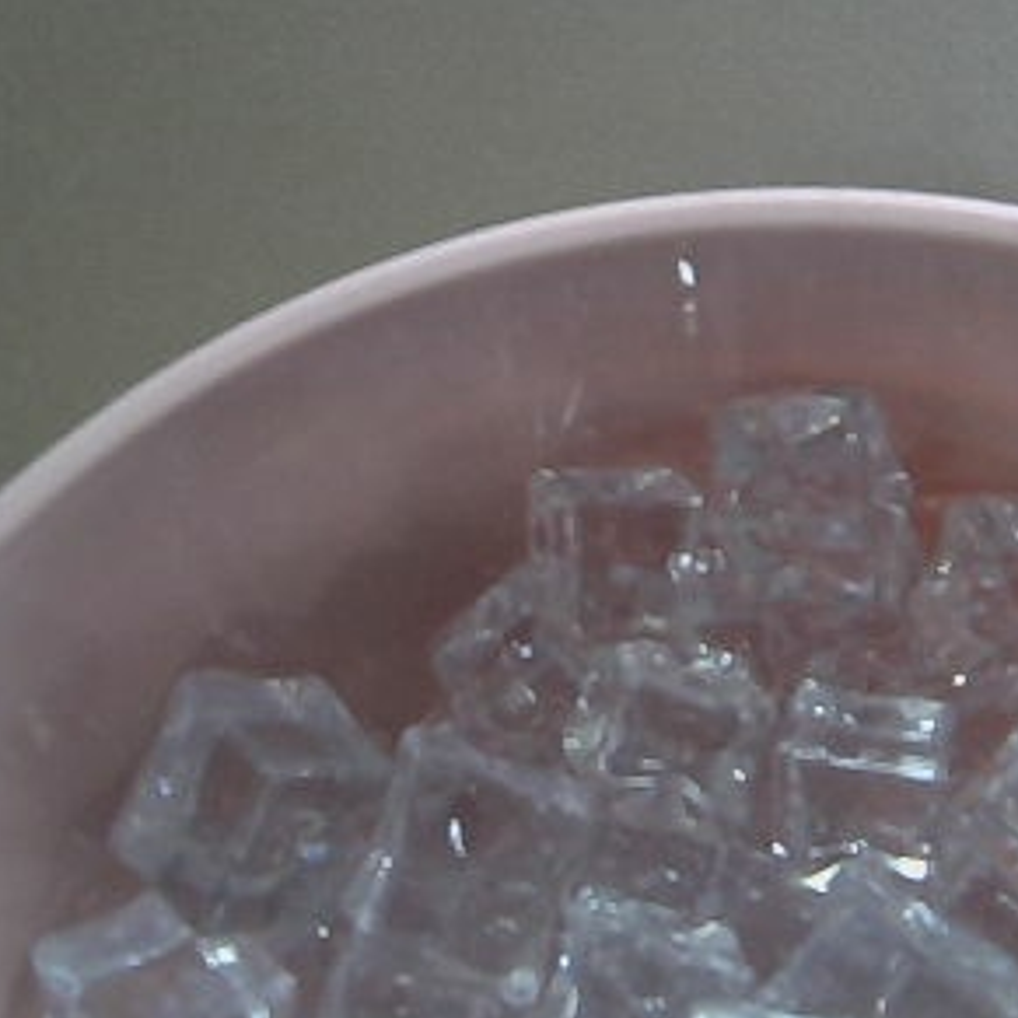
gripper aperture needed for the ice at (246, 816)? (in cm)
2.8 cm
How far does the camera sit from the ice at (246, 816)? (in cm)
19.3 cm
